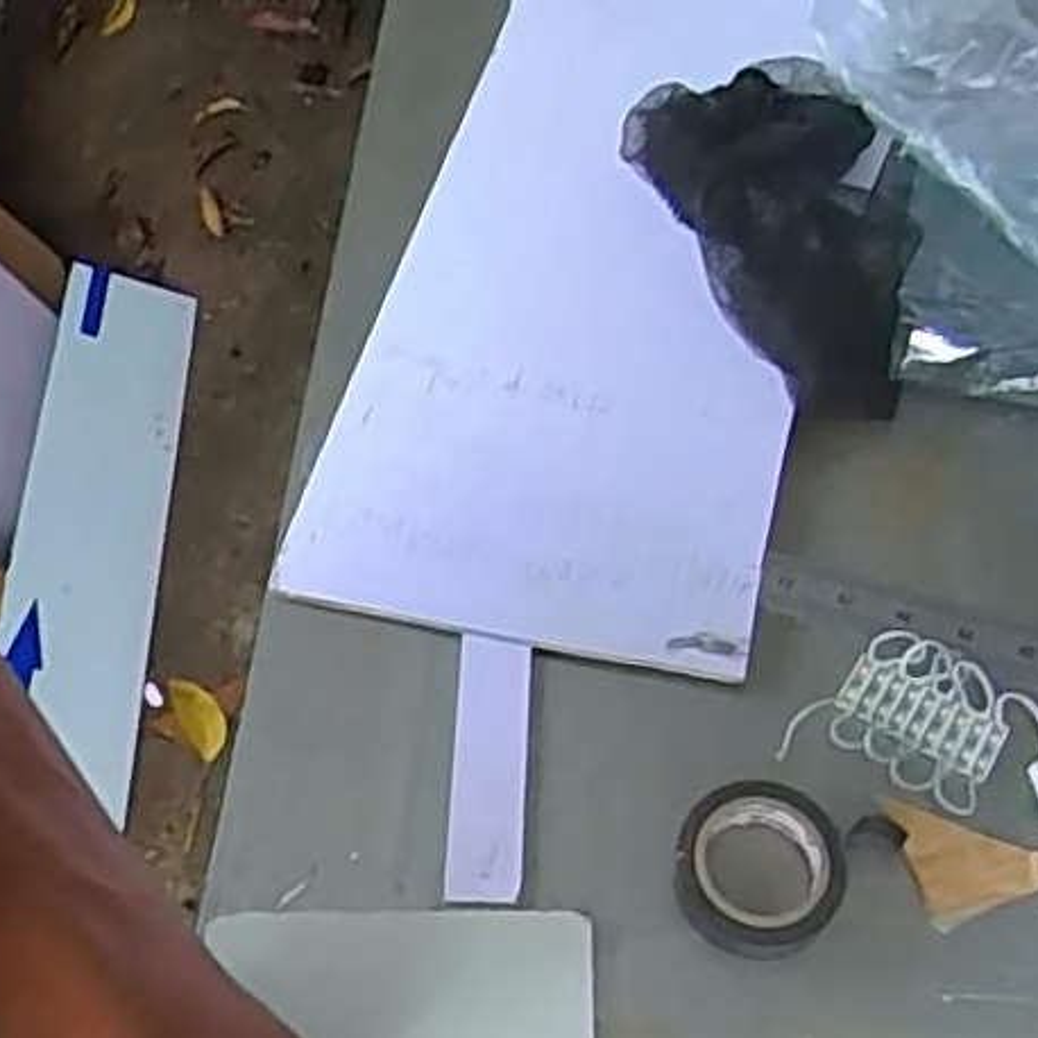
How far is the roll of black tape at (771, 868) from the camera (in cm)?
47.5
